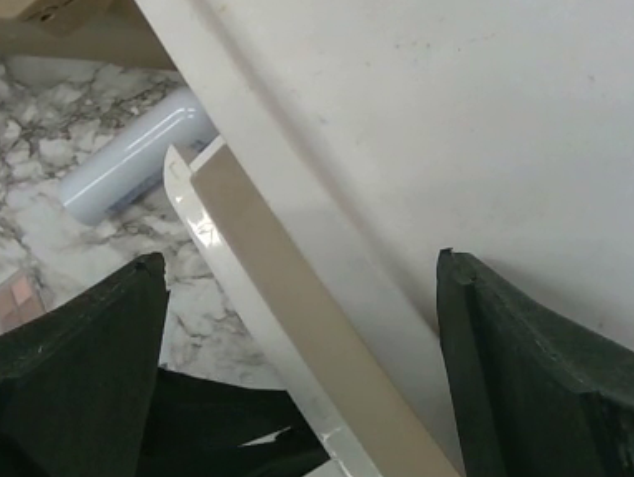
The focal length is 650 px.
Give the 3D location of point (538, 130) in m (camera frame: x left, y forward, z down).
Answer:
(-0.051, 0.147, -0.025)

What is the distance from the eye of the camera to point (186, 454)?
24.4 cm

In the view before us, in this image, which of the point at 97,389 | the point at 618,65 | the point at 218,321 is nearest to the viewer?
the point at 97,389

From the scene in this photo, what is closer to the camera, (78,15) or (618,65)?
(618,65)

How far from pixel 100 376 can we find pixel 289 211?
0.067 meters

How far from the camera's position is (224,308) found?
1.497 feet

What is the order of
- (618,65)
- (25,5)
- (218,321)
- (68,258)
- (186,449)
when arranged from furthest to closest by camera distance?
1. (68,258)
2. (218,321)
3. (25,5)
4. (186,449)
5. (618,65)

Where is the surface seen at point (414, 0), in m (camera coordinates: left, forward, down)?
(-0.025, 0.162, -0.061)

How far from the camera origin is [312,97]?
0.171 metres

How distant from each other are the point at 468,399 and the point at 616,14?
0.092 metres

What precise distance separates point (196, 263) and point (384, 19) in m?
0.329

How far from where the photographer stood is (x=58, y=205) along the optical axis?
1.729 feet

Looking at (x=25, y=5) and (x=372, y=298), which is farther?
(x=25, y=5)

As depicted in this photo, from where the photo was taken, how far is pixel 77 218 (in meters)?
0.471

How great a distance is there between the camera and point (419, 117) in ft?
0.521

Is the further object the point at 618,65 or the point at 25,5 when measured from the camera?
the point at 25,5

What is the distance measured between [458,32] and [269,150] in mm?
56

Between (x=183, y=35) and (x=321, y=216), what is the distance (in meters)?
0.068

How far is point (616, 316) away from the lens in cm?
13.7

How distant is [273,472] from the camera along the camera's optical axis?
0.274m

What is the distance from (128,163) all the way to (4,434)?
1.296 feet

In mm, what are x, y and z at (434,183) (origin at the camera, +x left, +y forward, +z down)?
(-28, 156, -13)

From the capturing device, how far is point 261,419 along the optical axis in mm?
275
